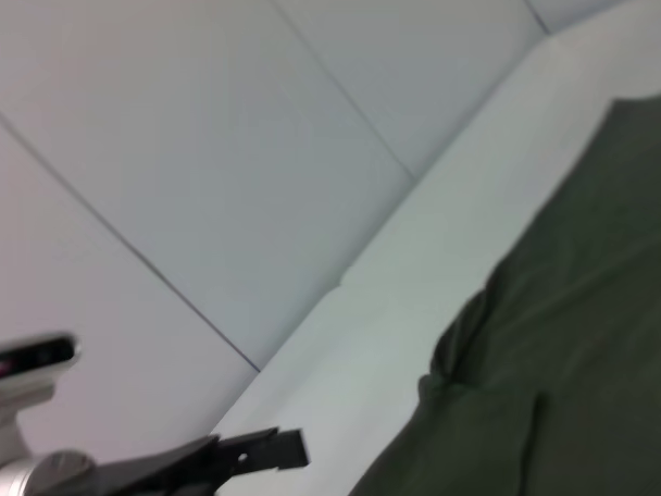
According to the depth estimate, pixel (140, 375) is 33 in from the camera.
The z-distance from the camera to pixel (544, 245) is 24 in.
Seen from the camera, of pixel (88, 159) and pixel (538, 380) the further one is pixel (88, 159).
